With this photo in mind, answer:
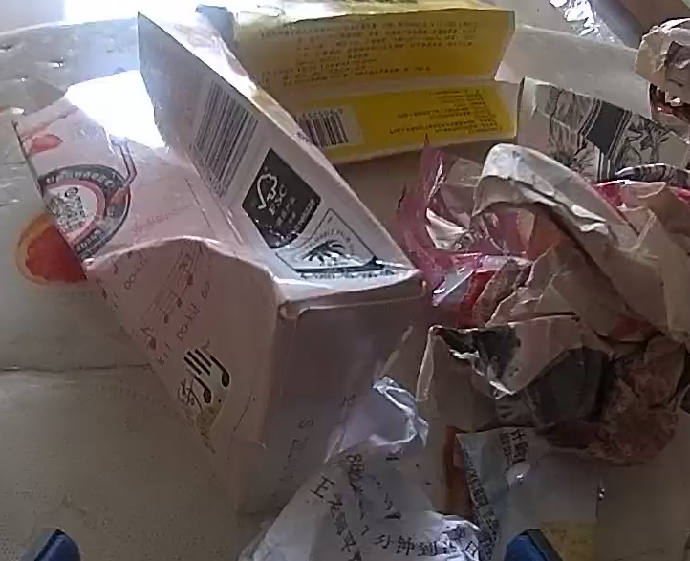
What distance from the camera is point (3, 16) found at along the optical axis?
3.542 feet

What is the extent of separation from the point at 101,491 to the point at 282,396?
7.4cm

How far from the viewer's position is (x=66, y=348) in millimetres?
157

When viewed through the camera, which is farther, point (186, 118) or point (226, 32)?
point (226, 32)

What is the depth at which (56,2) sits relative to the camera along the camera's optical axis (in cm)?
111.8

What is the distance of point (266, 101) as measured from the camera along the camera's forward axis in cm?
12.8

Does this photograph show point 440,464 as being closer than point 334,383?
No

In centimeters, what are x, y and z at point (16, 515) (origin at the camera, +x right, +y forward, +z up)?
(-8.6, 12.7, -5.9)

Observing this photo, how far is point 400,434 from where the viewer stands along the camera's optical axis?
0.102 metres

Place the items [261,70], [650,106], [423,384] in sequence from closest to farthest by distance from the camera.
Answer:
[423,384], [261,70], [650,106]

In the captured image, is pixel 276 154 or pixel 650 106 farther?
pixel 650 106

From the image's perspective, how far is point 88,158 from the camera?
0.490 ft

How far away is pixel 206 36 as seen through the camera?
16.5 centimetres

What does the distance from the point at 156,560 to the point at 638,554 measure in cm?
13.6

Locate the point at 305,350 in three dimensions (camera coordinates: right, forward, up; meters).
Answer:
(-0.006, 0.090, -0.011)

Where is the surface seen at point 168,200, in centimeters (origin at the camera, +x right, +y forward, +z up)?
(-4.0, 13.2, 2.0)

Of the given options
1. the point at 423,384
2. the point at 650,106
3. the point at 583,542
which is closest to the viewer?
the point at 583,542

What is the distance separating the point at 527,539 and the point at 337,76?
16.4 centimetres

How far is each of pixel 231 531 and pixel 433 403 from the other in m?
0.065

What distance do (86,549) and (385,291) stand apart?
0.102 metres

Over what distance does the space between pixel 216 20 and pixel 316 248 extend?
0.129 metres

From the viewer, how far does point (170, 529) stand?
0.132 m

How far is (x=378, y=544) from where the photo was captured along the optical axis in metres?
0.090
